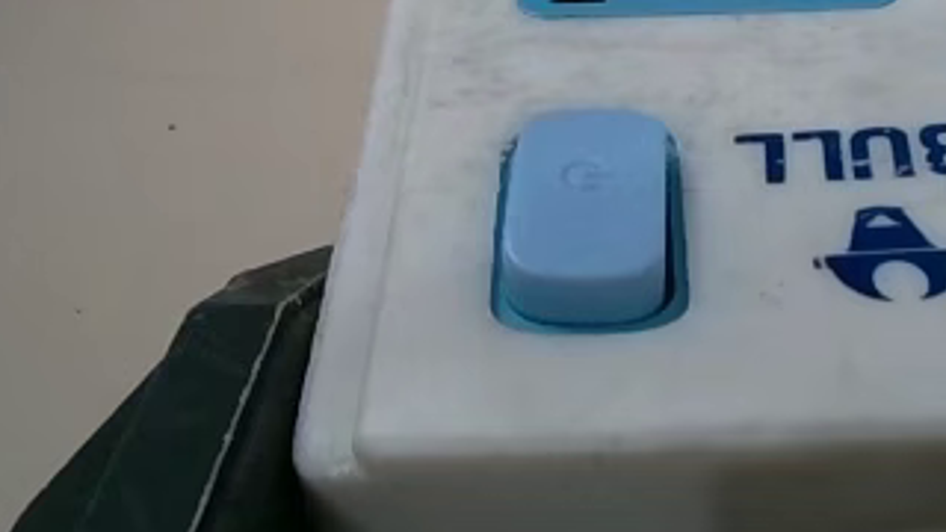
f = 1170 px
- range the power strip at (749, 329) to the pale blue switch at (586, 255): 0.4in
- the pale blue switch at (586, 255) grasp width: 0.4in
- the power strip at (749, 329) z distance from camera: 2.8in
